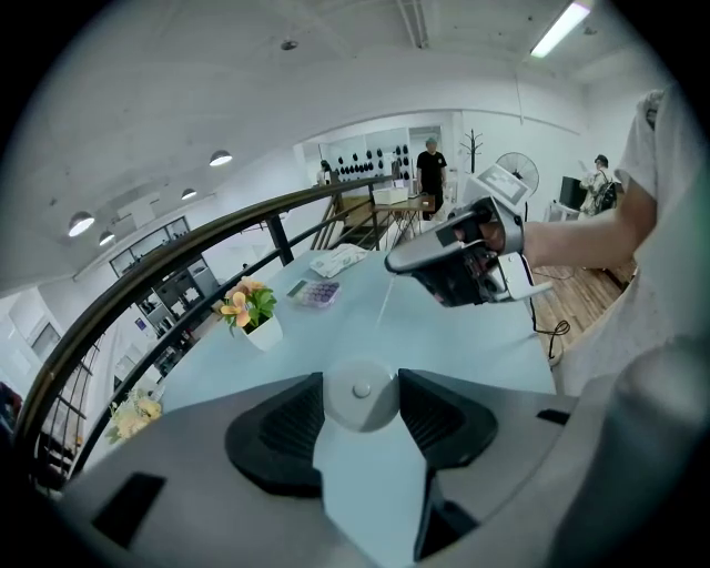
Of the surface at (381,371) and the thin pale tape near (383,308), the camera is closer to the surface at (381,371).
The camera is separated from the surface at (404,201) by 168 cm.
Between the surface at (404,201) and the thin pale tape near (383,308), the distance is 170 cm.
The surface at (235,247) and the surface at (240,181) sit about 206 cm from each other.
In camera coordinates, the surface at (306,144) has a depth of 346 cm.
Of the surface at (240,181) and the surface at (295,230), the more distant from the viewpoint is the surface at (240,181).
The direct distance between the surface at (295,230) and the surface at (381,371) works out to 301 cm.
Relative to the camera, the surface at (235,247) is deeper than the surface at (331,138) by 103 cm.
